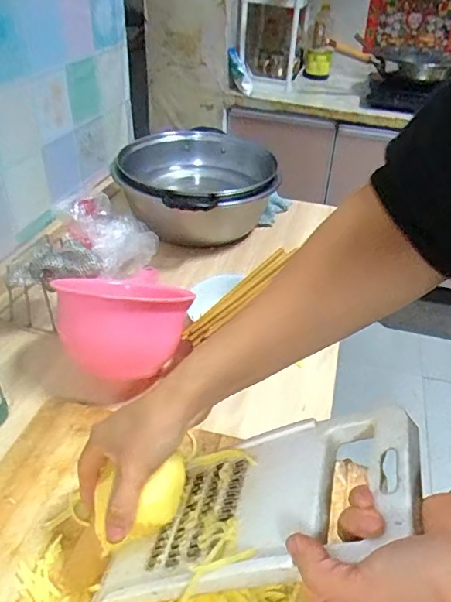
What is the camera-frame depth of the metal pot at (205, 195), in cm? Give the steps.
Opposite edges: (113, 180), (280, 180)
Real size parallel to the image plane ≈ 29.0 cm
Size in pixels = 280 − 113 = 167 px
Focal length ≈ 490 px
Depth = focal length × real size ÷ size in pixels = 490 × 29.0 ÷ 167 = 85.1 cm
